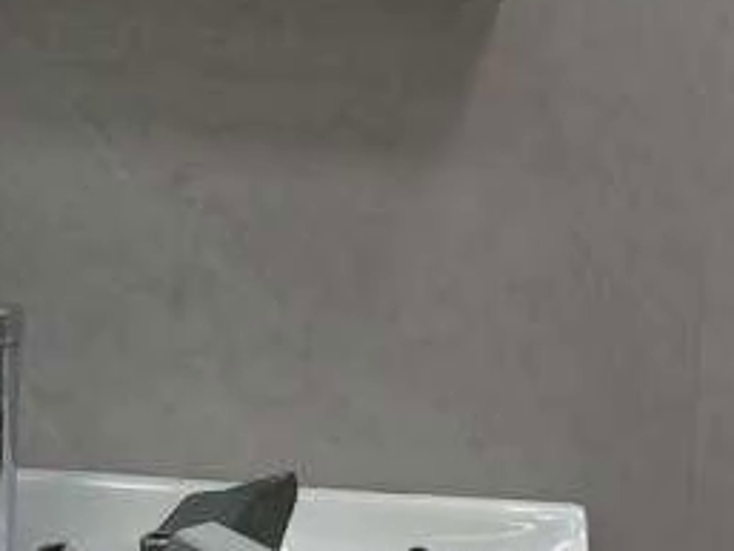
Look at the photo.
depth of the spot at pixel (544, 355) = 79.0 centimetres
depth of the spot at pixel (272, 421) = 80.4 centimetres
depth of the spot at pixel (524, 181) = 78.7 centimetres
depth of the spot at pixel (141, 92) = 80.5 centimetres
